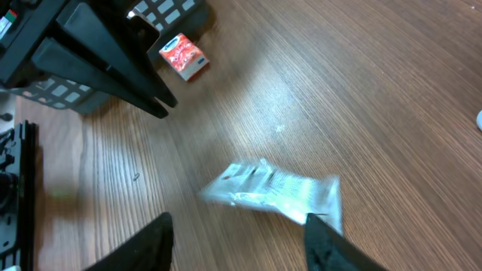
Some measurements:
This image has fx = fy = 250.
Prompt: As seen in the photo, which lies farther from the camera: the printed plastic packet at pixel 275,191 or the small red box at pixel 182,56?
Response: The small red box.

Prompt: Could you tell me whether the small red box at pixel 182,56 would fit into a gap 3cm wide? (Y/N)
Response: N.

